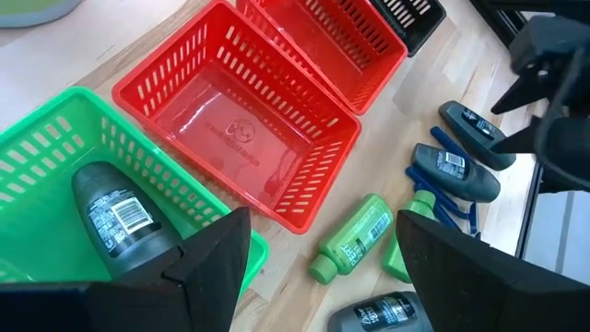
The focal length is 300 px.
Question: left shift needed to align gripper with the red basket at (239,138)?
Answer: yes

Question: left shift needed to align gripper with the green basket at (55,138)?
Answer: yes

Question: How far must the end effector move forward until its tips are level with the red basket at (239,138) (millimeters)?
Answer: Still 158 mm.

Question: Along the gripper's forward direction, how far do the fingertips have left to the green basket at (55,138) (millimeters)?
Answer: Approximately 72 mm.

